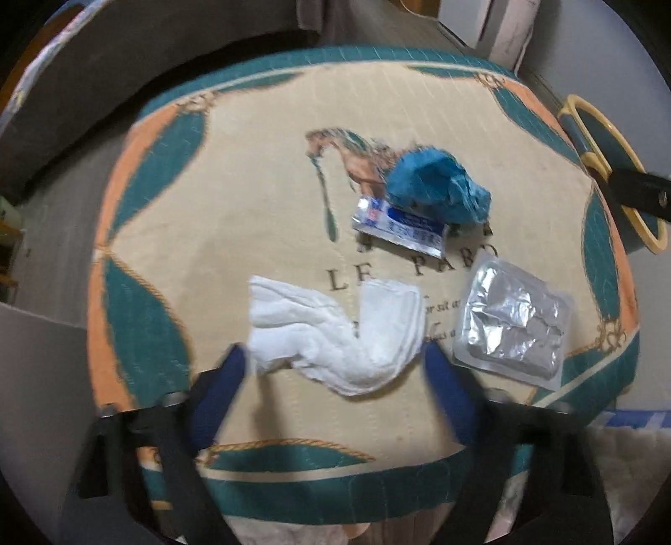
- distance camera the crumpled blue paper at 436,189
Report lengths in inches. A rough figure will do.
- That's 4in.
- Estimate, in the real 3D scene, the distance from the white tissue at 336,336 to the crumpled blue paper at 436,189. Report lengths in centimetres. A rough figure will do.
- I get 9cm.
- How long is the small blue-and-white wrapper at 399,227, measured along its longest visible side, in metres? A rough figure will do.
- It's about 0.05m long.
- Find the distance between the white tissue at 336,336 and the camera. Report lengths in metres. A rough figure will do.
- I'd say 0.12m.
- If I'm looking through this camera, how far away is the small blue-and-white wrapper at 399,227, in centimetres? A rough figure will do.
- Looks like 14cm.
